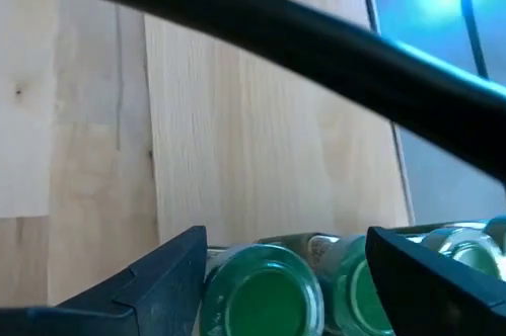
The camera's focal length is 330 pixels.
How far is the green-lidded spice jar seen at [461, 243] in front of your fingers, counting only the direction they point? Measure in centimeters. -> 2.4
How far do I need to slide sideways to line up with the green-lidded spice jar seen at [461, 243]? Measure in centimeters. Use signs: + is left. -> -7.6
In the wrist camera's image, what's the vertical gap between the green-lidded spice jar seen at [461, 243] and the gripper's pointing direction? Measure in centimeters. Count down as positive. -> 1.6
